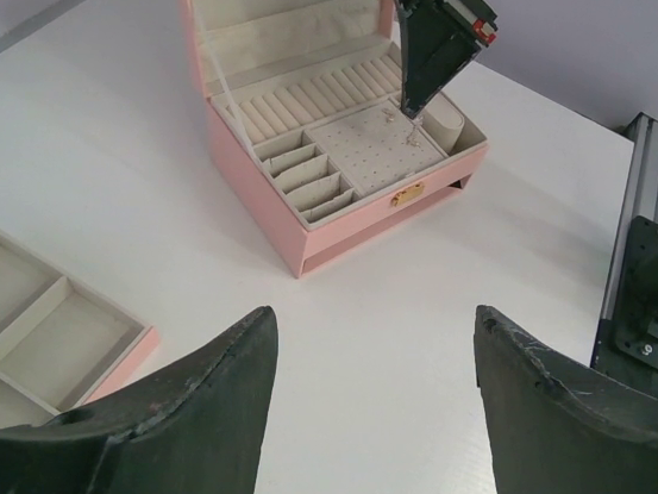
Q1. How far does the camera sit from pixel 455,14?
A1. Somewhere near 15 in.

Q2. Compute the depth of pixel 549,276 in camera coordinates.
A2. It's 21 in away.

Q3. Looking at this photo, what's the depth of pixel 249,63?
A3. 20 in, roughly.

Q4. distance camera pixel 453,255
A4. It's 21 in away.

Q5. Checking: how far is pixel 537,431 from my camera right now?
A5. Maybe 3 in.

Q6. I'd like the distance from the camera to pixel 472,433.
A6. I'd estimate 17 in.

